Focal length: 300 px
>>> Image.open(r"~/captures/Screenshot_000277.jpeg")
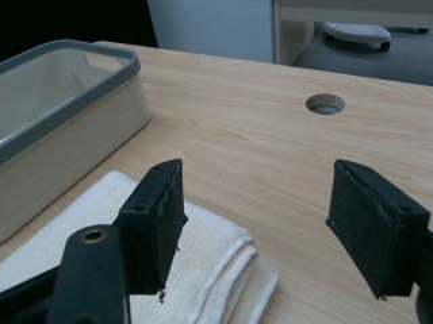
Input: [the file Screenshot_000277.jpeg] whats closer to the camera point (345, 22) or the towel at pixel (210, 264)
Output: The towel at pixel (210, 264).
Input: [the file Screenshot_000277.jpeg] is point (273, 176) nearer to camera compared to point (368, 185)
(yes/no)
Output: No.
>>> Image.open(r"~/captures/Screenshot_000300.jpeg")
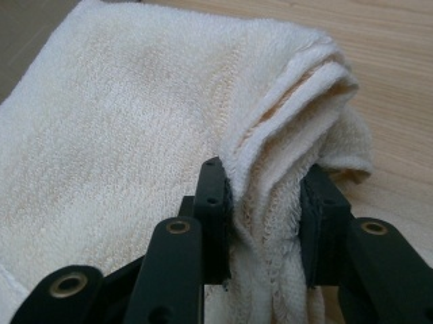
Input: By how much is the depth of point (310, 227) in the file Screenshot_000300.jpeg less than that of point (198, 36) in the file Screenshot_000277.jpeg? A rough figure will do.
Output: 1483mm.
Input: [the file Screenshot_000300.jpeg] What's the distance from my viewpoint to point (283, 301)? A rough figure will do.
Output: 81mm.
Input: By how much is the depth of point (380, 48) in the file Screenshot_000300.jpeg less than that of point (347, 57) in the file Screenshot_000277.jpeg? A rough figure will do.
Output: 1469mm.
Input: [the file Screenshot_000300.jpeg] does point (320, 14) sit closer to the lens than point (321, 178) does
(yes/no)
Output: No.
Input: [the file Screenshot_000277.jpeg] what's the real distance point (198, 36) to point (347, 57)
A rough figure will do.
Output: 837mm.
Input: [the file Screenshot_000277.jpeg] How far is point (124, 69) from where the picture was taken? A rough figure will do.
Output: 332mm.
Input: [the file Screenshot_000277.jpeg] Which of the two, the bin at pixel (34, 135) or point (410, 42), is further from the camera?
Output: Point (410, 42).
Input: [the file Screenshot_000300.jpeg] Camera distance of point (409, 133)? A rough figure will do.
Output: 122mm.
